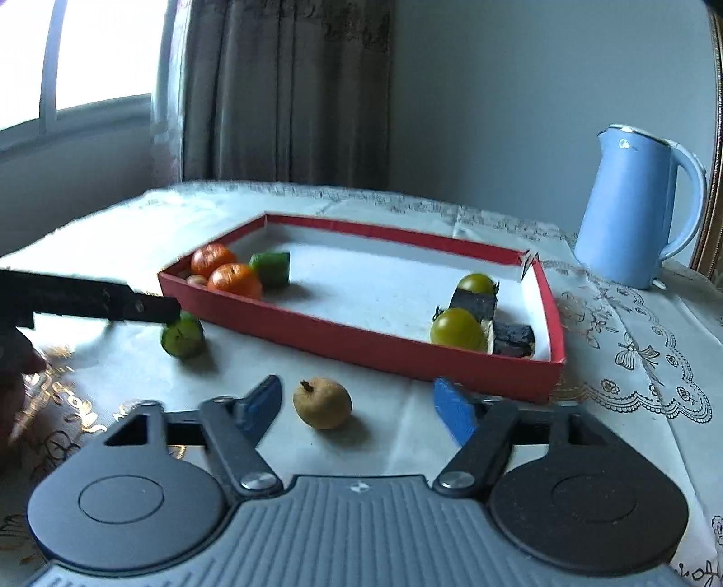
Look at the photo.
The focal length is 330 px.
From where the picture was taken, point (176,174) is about 0.801 metres away.
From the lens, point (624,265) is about 0.374 metres away.
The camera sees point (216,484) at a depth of 0.053 metres.
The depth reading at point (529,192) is 1.042 metres.
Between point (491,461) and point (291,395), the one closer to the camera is point (491,461).
